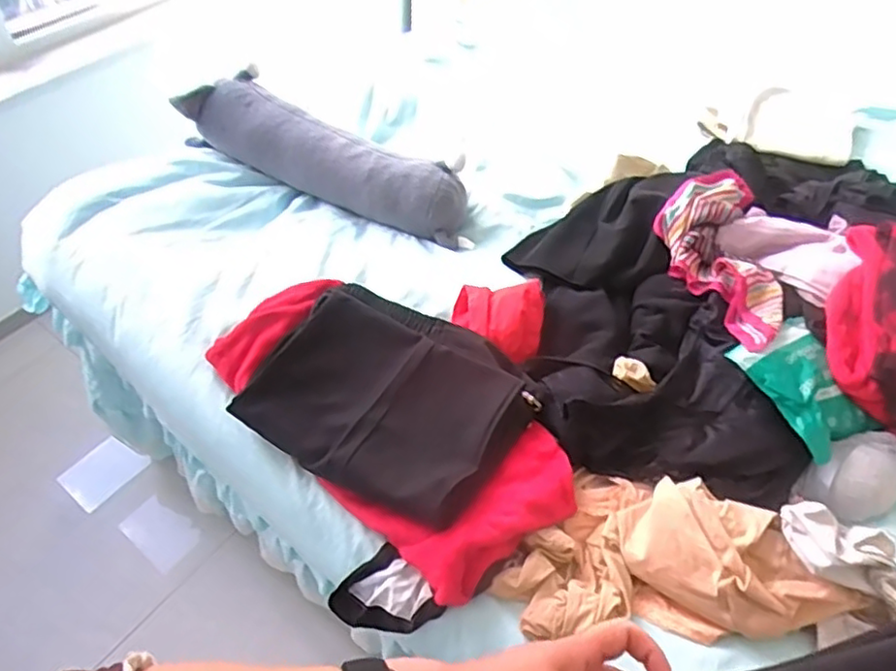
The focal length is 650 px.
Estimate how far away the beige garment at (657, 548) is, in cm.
77.5
